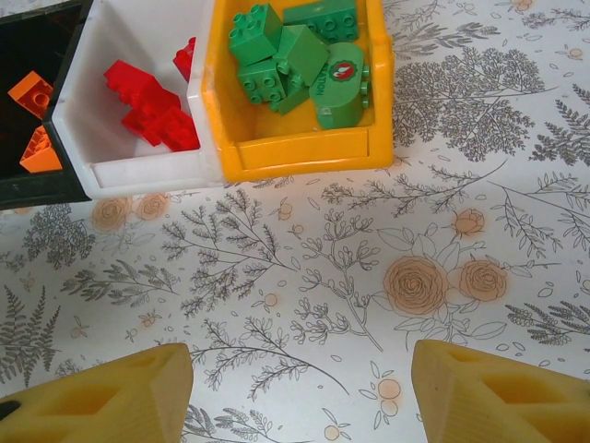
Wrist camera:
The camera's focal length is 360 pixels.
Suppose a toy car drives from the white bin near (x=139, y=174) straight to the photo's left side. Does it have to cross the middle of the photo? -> no
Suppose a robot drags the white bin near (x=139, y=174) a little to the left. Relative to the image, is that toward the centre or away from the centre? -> away from the centre
